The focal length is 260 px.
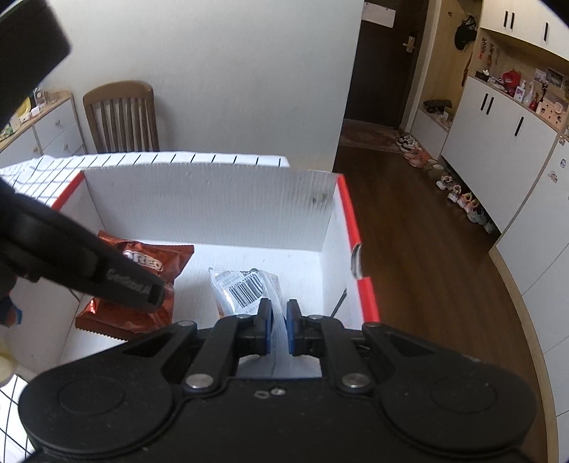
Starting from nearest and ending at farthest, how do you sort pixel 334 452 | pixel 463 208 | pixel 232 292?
pixel 334 452
pixel 232 292
pixel 463 208

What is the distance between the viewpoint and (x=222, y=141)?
1124 mm

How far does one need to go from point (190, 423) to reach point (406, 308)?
4.224 feet

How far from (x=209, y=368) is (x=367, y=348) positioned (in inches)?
2.02

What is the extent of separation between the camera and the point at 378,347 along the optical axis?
73 millimetres

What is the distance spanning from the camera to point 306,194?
25.4cm

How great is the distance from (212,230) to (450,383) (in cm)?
27.2

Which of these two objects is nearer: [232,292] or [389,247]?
[232,292]

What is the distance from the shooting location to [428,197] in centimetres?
178.2

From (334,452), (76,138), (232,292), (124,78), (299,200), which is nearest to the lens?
(334,452)

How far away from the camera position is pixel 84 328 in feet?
0.518

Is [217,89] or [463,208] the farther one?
[463,208]

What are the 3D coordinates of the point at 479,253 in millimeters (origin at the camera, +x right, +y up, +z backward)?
(1350, -72, -1417)

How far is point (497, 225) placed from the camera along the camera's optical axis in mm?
1321

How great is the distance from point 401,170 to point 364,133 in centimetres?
63.9

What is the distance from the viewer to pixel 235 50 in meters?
0.822

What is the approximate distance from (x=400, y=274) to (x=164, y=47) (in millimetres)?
1531

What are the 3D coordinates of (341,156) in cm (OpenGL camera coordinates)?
(50.7, 70.5, -204.5)

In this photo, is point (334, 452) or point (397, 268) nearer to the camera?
point (334, 452)

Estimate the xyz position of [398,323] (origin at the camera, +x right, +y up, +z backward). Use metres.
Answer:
(0.538, -0.364, -1.078)

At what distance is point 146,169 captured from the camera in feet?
0.766

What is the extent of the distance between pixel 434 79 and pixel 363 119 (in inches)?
36.69

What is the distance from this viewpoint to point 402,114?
8.027ft
